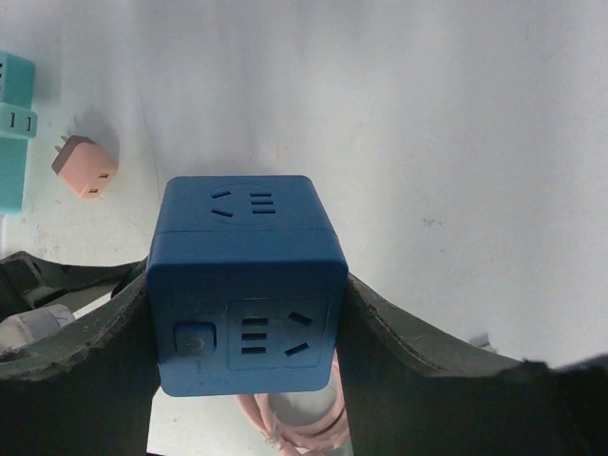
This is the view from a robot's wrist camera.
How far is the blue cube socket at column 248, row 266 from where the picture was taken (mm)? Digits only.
114
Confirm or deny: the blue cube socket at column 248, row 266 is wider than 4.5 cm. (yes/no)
yes
